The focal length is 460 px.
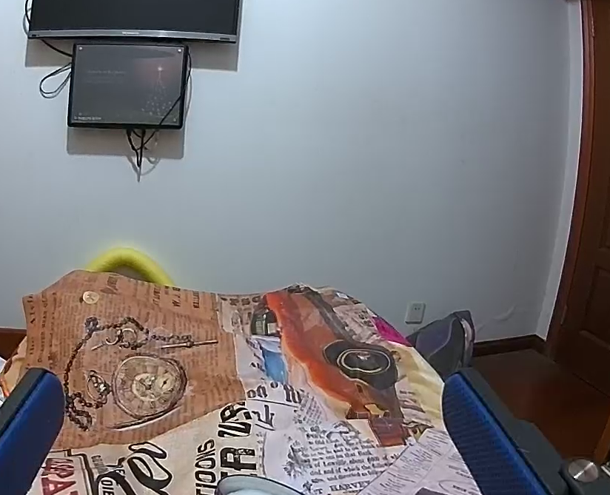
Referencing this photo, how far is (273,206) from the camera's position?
1.666 m

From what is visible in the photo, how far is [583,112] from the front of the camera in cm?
191.4

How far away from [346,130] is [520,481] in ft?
5.514

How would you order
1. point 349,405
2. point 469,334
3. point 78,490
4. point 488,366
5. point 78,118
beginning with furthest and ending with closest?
1. point 488,366
2. point 469,334
3. point 78,118
4. point 349,405
5. point 78,490

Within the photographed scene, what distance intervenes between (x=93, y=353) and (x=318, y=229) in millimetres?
1149

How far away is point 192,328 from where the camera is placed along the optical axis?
827 mm

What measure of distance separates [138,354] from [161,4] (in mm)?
1159

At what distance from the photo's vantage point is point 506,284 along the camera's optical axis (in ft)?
6.947

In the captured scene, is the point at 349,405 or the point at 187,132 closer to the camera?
the point at 349,405

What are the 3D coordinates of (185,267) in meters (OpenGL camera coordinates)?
(-0.434, -0.073, -1.621)

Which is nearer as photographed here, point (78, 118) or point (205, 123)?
point (78, 118)

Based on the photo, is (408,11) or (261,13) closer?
(261,13)

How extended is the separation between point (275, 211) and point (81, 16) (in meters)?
0.984

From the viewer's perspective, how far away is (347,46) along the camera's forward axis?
1.603 metres

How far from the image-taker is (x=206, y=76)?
1480 mm

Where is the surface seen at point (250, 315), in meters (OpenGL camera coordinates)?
(-0.121, -0.153, -1.013)

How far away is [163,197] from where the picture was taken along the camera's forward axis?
153.6 cm

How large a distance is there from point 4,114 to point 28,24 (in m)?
0.337

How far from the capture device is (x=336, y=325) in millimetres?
977

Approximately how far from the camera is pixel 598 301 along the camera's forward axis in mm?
1843

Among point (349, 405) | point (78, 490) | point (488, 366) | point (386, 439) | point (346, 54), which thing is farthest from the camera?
point (488, 366)

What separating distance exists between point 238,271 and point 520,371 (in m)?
1.464

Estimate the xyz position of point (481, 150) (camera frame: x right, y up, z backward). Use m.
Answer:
(0.790, 0.423, -1.885)
